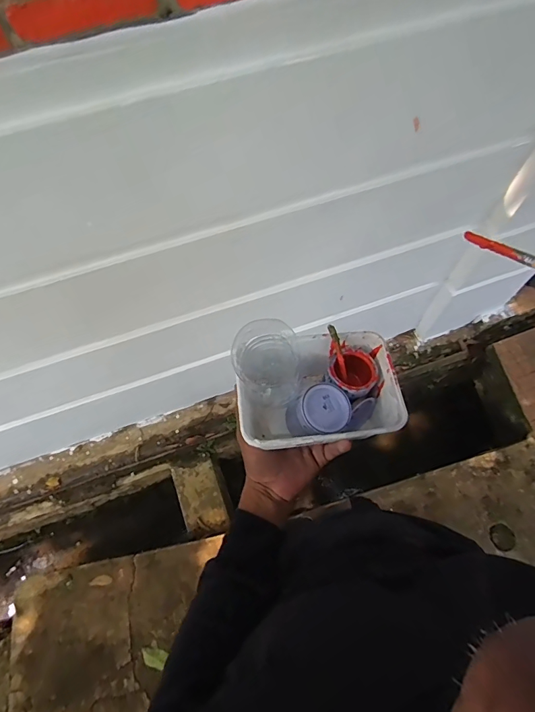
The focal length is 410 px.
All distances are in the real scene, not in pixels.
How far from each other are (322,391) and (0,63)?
1.823ft

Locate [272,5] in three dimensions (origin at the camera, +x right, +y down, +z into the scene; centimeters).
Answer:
(0.7, -46.6, 54.8)

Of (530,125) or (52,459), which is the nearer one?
(530,125)

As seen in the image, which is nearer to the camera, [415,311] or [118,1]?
[118,1]

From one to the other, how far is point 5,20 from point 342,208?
2.890 ft

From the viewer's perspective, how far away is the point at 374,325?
1.63 m

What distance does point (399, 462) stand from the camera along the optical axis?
6.562ft

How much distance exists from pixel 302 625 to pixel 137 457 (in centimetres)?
135.2

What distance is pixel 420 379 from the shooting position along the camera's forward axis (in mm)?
1680

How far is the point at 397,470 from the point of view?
2003mm

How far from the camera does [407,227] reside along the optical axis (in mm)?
1179

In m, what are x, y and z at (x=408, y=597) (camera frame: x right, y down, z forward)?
(0.111, 0.190, 0.324)

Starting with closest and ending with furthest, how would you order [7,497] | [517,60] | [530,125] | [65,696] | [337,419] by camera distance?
[337,419]
[517,60]
[530,125]
[65,696]
[7,497]

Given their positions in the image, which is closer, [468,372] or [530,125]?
[530,125]

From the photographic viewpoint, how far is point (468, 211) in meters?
1.08

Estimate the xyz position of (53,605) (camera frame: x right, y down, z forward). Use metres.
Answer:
(-0.689, 0.804, 1.330)

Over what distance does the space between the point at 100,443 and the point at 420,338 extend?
1.32 m

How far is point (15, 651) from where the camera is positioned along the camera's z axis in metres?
1.28

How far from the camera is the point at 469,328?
1667 millimetres

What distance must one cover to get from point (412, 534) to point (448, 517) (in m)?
1.12

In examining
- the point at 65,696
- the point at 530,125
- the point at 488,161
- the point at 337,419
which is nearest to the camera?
the point at 337,419

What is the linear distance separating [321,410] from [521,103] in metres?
0.82

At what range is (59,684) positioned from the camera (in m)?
1.25
